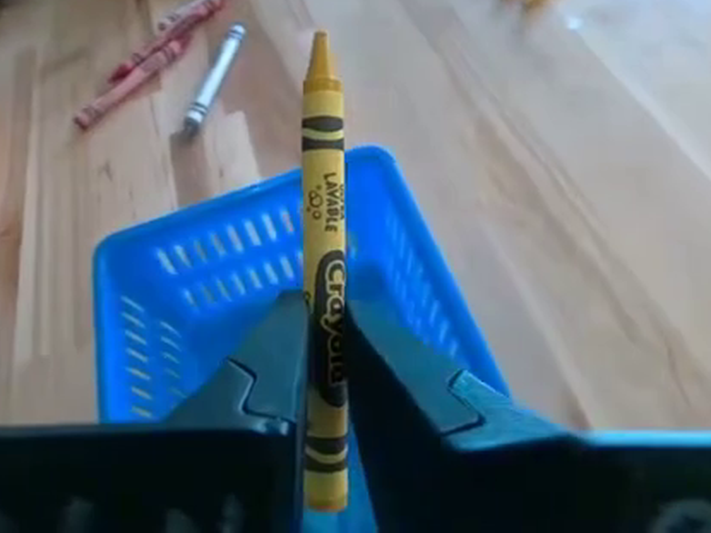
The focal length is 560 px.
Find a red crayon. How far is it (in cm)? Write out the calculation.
Location: (170, 52)
Edge pixels: (76, 125), (189, 36)
Size in pixels = sqrt((189 - 76)^2 + (125 - 36)^2) = 144 px
Actual size ≈ 9.3 cm
Distance = focal length * actual size / size in pixels = 560 * 9.3 / 144 = 36.2 cm
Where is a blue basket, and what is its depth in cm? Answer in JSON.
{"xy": [194, 269], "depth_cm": 22.4}
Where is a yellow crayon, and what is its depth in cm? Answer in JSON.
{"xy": [322, 96], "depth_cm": 10.3}
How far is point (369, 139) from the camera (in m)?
0.282
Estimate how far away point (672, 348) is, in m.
0.197
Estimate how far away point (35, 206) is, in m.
0.309
